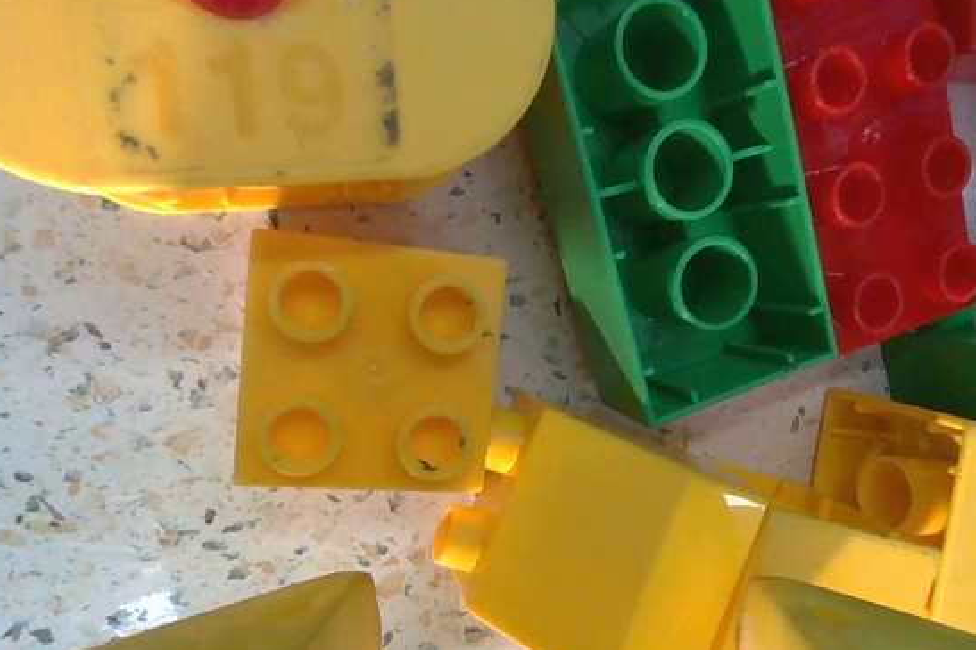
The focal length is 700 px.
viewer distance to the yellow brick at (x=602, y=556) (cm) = 9.2
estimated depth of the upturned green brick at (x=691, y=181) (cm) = 9.7
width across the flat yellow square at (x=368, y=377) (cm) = 3.1
